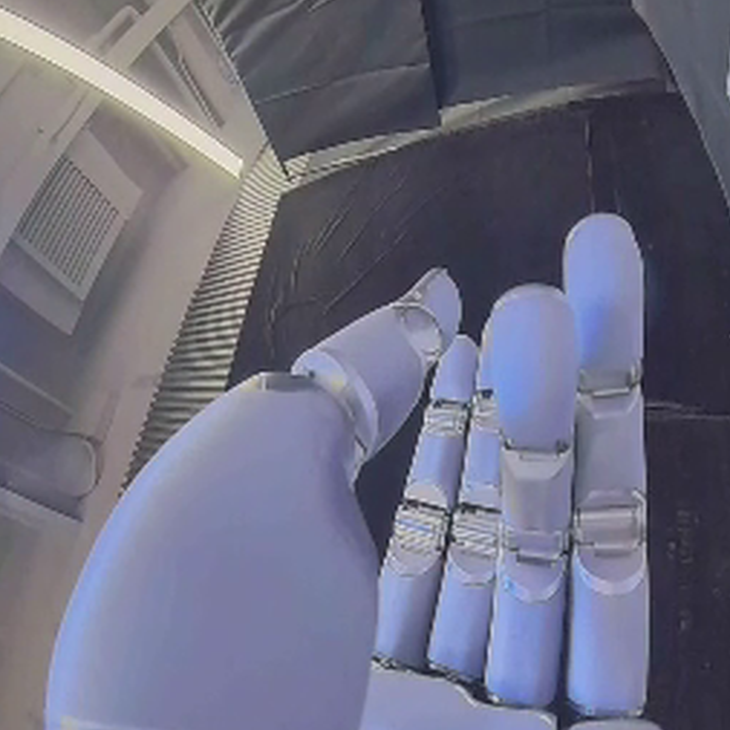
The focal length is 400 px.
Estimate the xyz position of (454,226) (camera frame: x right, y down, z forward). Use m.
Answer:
(0.256, -0.323, 1.103)

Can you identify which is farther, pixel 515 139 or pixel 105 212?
pixel 105 212

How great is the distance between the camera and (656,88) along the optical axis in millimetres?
949

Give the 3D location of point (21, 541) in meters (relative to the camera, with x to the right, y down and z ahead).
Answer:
(-1.618, 0.596, 1.326)

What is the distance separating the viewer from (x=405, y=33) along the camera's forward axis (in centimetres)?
103.0

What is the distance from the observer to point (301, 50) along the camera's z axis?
3.670 feet

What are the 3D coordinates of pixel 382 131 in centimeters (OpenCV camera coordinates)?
(6.1, -64.0, 127.5)

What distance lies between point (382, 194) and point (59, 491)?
181.1 centimetres

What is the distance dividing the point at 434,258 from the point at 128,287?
1.687 meters

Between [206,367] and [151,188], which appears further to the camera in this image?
[151,188]

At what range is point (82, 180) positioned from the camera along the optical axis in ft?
5.631

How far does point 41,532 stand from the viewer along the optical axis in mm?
1408

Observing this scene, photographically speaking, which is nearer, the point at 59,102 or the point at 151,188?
the point at 59,102

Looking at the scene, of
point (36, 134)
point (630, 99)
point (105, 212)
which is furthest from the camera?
point (105, 212)

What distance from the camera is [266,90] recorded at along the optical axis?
1231mm

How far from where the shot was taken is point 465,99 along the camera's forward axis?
117.9cm

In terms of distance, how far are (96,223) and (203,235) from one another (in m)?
0.599

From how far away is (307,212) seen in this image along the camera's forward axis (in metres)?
1.479

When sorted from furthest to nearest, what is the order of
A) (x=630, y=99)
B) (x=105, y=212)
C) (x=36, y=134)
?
(x=105, y=212) → (x=36, y=134) → (x=630, y=99)

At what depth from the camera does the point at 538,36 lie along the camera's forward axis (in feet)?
3.213

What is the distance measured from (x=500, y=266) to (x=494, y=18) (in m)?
0.610

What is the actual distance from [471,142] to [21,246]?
198.0 cm

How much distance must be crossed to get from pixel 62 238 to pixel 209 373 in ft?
3.655
